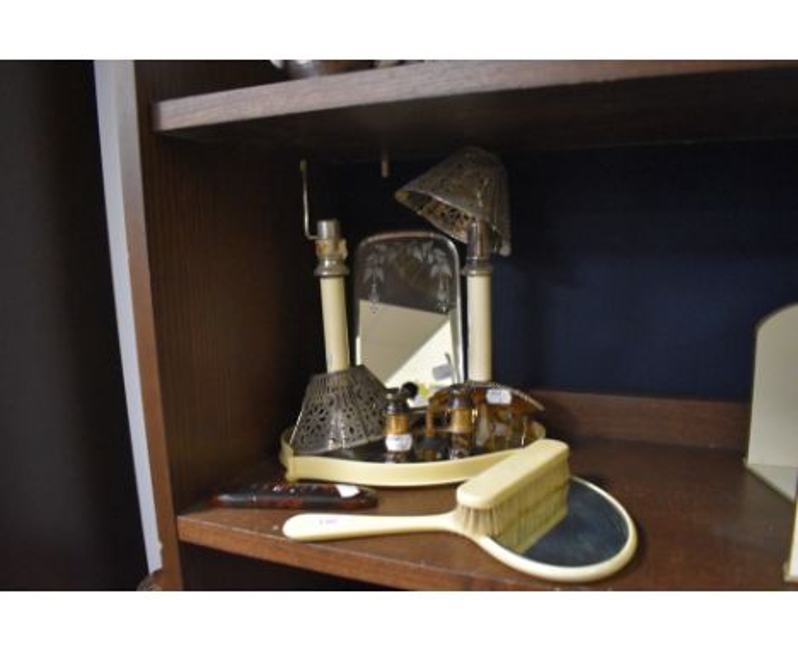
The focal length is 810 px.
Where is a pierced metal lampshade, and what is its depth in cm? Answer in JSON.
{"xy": [464, 196], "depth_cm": 82.3}
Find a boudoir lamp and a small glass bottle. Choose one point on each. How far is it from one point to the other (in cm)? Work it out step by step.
Boudoir lamp: at (341, 384), depth ≈ 84.9 cm
Small glass bottle: at (398, 428), depth ≈ 80.2 cm
Offset across the image ≈ 7.2 cm
Depth offset = 84.9 - 80.2 = 4.7 cm
Straight-line distance = √(offset across the image² + depth offset²) = √(7.2² + 4.7²) = 8.6 cm
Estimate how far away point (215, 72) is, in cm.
80.0
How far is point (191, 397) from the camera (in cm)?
76.3
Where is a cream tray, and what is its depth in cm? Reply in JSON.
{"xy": [386, 471], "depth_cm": 78.6}
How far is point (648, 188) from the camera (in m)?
0.89
